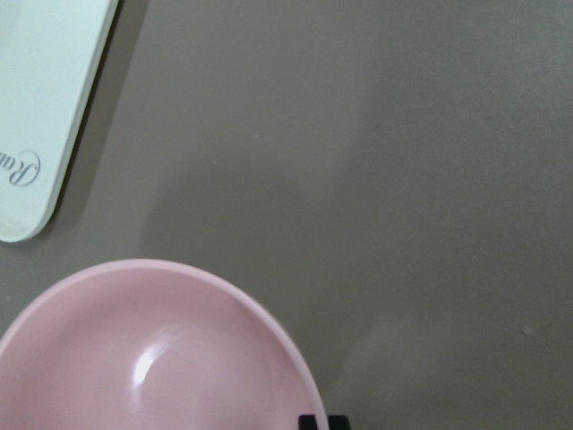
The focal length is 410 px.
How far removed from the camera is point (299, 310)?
221mm

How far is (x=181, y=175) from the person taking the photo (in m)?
0.250

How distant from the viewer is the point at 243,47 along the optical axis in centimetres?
23.9

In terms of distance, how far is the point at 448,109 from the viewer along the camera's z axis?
0.201 meters

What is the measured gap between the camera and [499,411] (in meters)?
0.188

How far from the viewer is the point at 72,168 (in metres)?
0.279

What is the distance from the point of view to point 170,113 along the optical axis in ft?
0.834

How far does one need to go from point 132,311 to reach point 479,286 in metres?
0.161

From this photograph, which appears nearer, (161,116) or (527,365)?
(527,365)

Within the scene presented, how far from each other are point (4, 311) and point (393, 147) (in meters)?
0.288

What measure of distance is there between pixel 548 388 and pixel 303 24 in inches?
8.46

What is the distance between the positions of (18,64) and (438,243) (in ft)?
1.019

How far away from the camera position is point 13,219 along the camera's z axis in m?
0.292

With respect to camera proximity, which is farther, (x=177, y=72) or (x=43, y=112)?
(x=43, y=112)

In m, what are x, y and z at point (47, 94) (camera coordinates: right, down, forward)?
(-0.167, -0.083, 0.287)

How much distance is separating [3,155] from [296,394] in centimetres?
27.1

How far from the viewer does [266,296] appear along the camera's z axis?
22.8cm

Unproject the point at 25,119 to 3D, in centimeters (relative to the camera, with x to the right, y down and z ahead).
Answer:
(-18.6, -6.7, 29.4)

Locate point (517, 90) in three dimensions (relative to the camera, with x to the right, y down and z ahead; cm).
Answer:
(10.6, -5.7, 19.1)

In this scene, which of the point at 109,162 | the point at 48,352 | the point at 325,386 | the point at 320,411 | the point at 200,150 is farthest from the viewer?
the point at 109,162

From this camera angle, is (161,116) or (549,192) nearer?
(549,192)

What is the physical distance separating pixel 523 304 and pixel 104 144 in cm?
25.6

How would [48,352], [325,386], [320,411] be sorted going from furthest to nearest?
[325,386]
[48,352]
[320,411]
